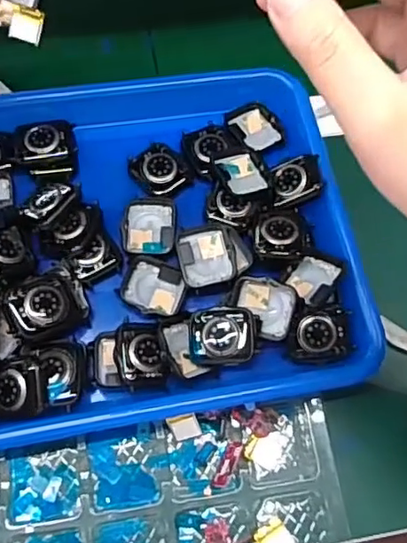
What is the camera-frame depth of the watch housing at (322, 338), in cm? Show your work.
Edges: (286, 340), (350, 340)
Actual size across the line of sight ~ 4.1 cm
Apparent size = 350 - 286 = 64 px
Focal length ~ 560 px
Distance from the camera = focal length * actual size / apparent size = 560 * 4.1 / 64 = 35.9 cm
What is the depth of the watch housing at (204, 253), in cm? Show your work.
Edges: (200, 228), (212, 285)
Actual size across the line of sight ~ 3.9 cm
Apparent size = sqrt((212 - 200)**2 + (285 - 228)**2) = 58 px
Distance from the camera = focal length * actual size / apparent size = 560 * 3.9 / 58 = 37.7 cm
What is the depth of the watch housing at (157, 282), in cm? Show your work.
Edges: (125, 276), (185, 297)
Actual size across the line of sight ~ 4.3 cm
Apparent size = sqrt((185 - 125)**2 + (297 - 276)**2) = 64 px
Distance from the camera = focal length * actual size / apparent size = 560 * 4.3 / 64 = 37.6 cm
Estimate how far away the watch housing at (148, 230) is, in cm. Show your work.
Edges: (148, 198), (148, 255)
Actual size across the line of sight ~ 4.0 cm
Apparent size = 255 - 198 = 57 px
Distance from the camera = focal length * actual size / apparent size = 560 * 4.0 / 57 = 39.3 cm
